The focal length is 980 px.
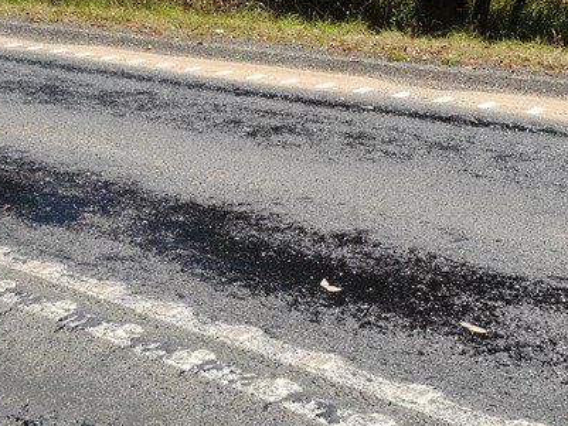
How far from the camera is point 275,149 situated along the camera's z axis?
6.65m

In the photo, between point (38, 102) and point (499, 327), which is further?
point (38, 102)

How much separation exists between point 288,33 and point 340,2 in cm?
416

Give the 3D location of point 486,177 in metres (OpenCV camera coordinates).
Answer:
(1.21, -0.21, 6.06)

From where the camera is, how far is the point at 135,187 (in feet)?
18.4

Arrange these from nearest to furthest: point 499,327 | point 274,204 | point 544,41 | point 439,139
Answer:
point 499,327 < point 274,204 < point 439,139 < point 544,41

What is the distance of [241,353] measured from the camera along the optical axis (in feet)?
11.5

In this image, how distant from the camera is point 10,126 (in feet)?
23.0

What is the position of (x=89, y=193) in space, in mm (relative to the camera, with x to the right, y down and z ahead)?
(-1094, -113, 5467)

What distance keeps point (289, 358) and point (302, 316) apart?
0.40m

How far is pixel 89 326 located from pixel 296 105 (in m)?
4.77

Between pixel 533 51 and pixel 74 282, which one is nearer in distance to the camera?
pixel 74 282

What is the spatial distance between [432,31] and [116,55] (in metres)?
5.41

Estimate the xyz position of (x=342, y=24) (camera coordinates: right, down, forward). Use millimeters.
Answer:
(808, -2672, 14188)

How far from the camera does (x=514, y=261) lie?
4.62 meters

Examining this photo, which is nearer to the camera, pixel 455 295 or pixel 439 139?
pixel 455 295

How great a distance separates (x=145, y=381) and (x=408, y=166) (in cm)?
338

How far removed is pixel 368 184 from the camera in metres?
5.83

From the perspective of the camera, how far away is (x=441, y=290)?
13.8 ft

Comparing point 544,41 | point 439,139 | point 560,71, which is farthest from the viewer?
point 544,41

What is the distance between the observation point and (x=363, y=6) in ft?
53.0

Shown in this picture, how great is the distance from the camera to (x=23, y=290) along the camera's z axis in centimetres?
397

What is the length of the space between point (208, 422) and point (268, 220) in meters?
2.19
